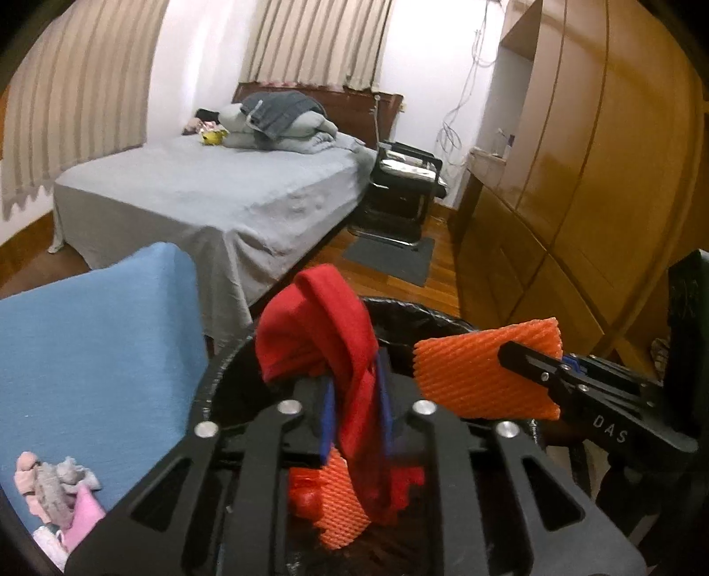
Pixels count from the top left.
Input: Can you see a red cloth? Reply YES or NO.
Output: YES
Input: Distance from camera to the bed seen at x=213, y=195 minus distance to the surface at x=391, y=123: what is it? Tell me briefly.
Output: Around -54.1 inches, I think.
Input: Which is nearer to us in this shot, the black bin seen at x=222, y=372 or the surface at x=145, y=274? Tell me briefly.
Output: The black bin seen at x=222, y=372 is the nearer one.
